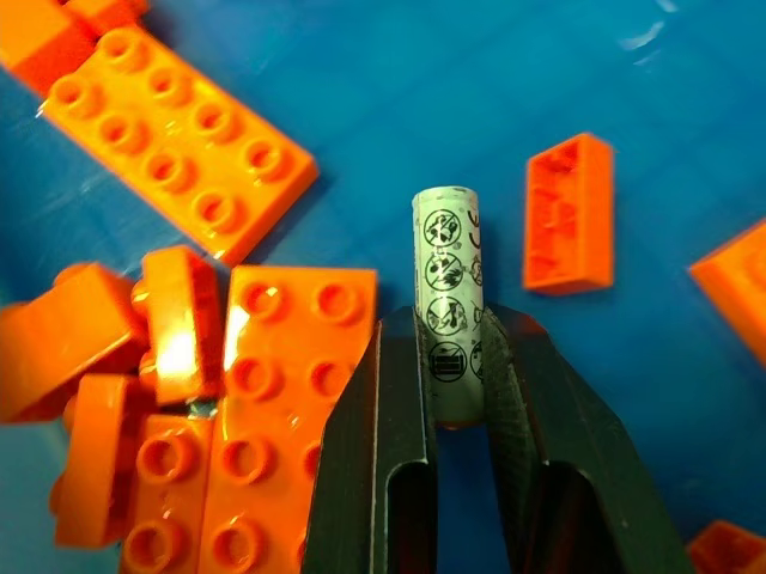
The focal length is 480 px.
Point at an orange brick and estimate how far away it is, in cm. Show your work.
Pixel: (570, 178)
Opposite edges: (568, 140), (568, 293)
Size in the image = 293 - 140 = 153 px
Actual size ≈ 3.6 cm
Distance = focal length * actual size / size in the image = 480 * 3.6 / 153 = 11.3 cm
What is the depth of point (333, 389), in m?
0.096
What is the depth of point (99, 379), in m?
0.093
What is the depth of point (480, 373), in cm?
9.1
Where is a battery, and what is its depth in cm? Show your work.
Pixel: (445, 212)
Opposite edges: (445, 186), (453, 426)
Size in the image = sqrt((453 - 445)^2 + (426 - 186)^2) = 240 px
Actual size ≈ 5.0 cm
Distance = focal length * actual size / size in the image = 480 * 5.0 / 240 = 10.0 cm
